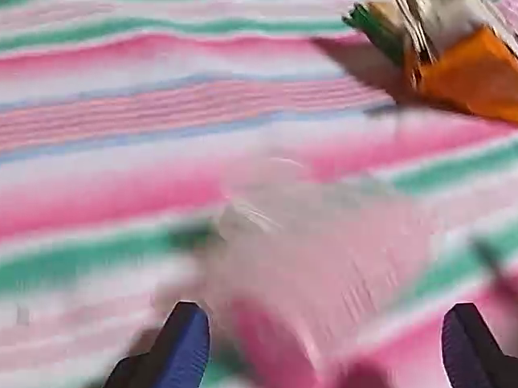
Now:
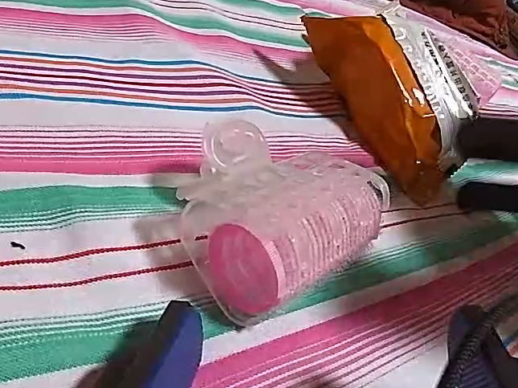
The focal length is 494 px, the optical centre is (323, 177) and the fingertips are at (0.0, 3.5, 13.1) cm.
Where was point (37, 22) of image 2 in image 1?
[45, 66]
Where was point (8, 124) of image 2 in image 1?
[13, 185]
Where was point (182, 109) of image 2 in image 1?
[200, 135]
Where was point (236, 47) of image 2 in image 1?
[267, 47]
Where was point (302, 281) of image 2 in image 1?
[335, 331]
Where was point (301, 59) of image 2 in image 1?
[342, 44]
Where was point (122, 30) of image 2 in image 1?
[136, 56]
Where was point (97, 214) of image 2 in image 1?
[102, 269]
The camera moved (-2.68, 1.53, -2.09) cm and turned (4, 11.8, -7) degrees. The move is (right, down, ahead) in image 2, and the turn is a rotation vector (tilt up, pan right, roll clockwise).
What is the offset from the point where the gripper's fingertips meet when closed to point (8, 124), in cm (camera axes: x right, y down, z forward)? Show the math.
In image 1: (13, 185)
Lens distortion: noticeable, but triangulation still works here
Without the rotation = (13, 185) rotated by (-4, -11.8, 7) degrees = (-153, 172)
Shift in x = -153 - 8 = -161 px
Pixels from centre = -153 - 323 = -476 px
Depth = (focal length * move right - pixels from centre * move ahead) / shift = (494 * (-2.68) - (-476) * (-2.09)) / (-161) = (-1323.92 - 994.84) / (-161) = -2318.76 / (-161) = 14.4 cm
Right of the camera ~ -10.8 cm
Down from the camera ~ -1.9 cm
Offset = (right, down, depth) - fingertips = (-10.8, -1.9, 14.4) - (0.0, 3.5, 13.1) = (-10.8, -5.4, 1.3) cm
Is that point where the fingertips would close? no
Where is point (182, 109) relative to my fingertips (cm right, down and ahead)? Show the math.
In image 1: (200, 135)
Lens distortion: small
Without the rotation = (200, 135) rotated by (-4, -11.8, 7) degrees = (90, 146)
Shift in x = 90 - 182 = -92 px
Pixels from centre = 90 - 323 = -233 px
Depth = (focal length * move right - pixels from centre * move ahead) / shift = (494 * (-2.68) - (-233) * (-2.09)) / (-92) = (-1323.92 - 486.97) / (-92) = -1810.89 / (-92) = 19.7 cm
Right of the camera ~ -5.8 cm
Down from the camera ~ -2.8 cm
Offset = (right, down, depth) - fingertips = (-5.8, -2.8, 19.7) - (0.0, 3.5, 13.1) = (-5.8, -6.3, 6.6) cm
Is that point where the fingertips would close? no
